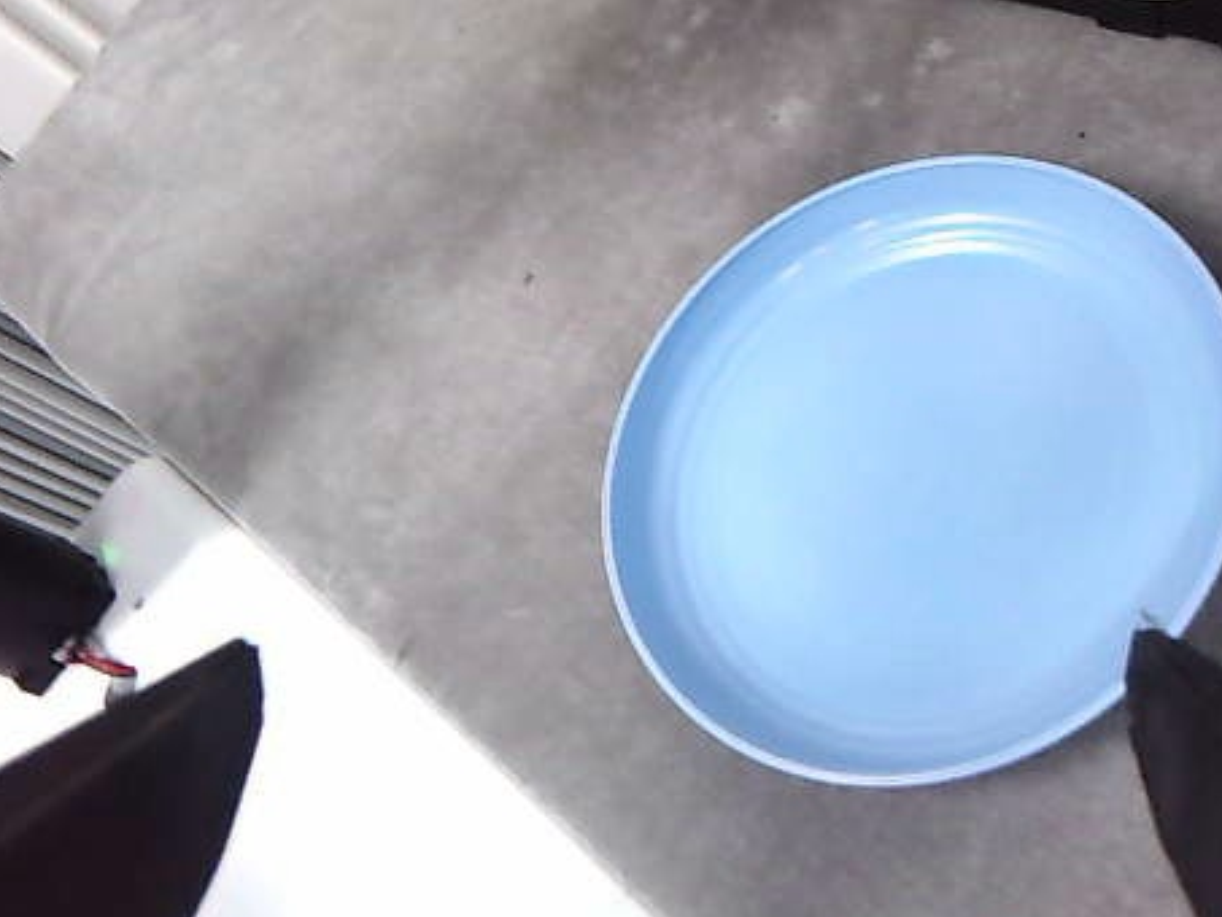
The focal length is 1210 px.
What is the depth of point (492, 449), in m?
0.476
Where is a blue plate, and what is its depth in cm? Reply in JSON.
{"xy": [929, 451], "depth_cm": 37.2}
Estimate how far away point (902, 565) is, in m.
0.360
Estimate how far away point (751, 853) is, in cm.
35.1
